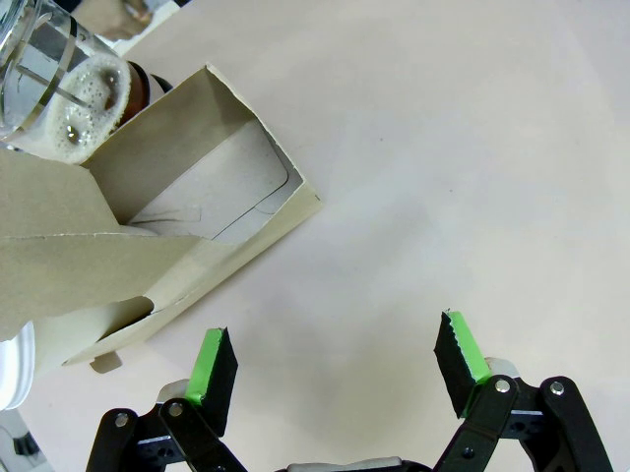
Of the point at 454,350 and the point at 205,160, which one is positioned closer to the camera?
the point at 454,350

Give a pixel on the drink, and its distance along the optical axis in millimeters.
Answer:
(87, 98), 158 millimeters

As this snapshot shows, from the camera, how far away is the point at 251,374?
244 millimetres

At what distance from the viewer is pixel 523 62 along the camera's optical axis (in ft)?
0.740

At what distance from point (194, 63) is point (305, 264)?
19.3 centimetres

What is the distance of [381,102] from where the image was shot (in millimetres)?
241

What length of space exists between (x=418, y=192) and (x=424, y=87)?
80mm

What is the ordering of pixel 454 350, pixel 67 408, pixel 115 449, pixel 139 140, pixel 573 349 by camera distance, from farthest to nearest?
pixel 67 408 > pixel 573 349 > pixel 139 140 > pixel 454 350 > pixel 115 449

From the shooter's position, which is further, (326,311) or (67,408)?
(67,408)

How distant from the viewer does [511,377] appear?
92mm

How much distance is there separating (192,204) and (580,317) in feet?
1.002

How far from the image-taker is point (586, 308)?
0.210 m

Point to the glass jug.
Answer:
(39, 59)

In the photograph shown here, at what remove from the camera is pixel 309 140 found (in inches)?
9.71

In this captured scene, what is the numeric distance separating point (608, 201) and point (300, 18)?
28.8 centimetres

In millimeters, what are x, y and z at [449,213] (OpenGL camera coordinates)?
(91, 19, -230)

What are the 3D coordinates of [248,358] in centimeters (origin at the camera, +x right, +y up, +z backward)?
(-4.8, -8.4, -24.5)

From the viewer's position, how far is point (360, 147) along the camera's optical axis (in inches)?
9.49

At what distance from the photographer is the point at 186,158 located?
24.3 cm
